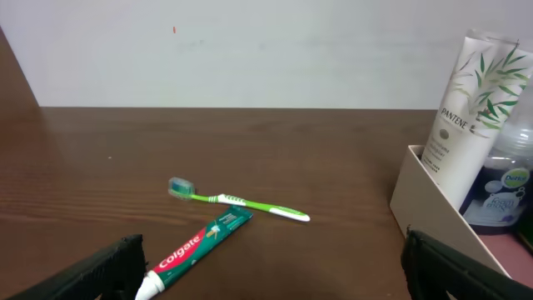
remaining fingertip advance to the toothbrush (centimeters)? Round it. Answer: about 23 centimeters
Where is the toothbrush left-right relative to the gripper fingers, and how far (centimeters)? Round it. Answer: 12 centimeters to the left
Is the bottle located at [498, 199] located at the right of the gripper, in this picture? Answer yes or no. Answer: yes
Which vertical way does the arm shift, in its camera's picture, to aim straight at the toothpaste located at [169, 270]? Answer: down
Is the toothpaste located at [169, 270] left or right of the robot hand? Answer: left
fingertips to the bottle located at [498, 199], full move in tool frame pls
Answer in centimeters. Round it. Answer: 24 centimeters to the right, 10 centimeters down, 16 centimeters forward
